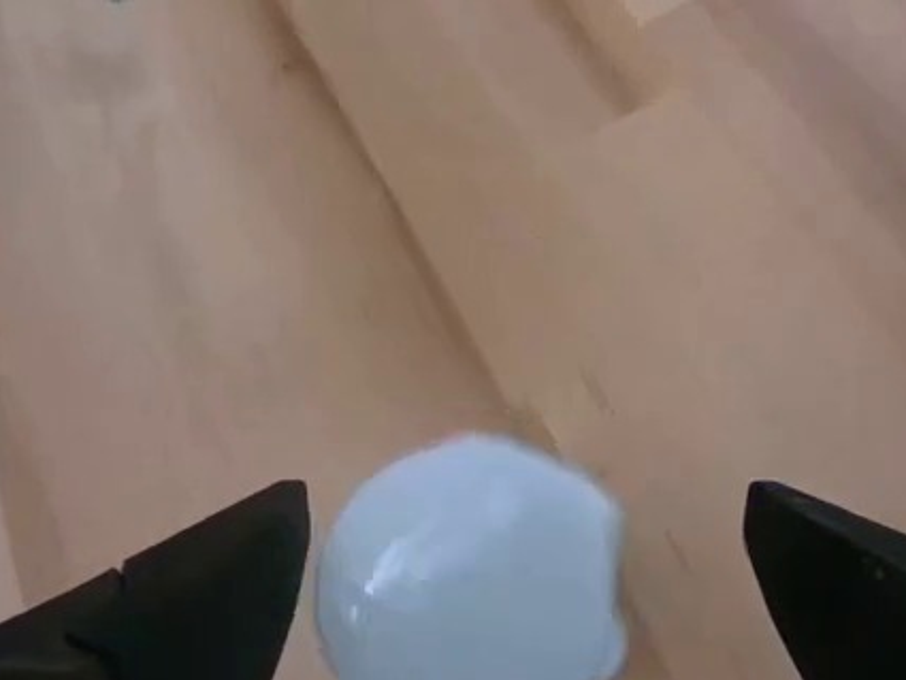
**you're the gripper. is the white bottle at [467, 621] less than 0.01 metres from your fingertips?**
nope

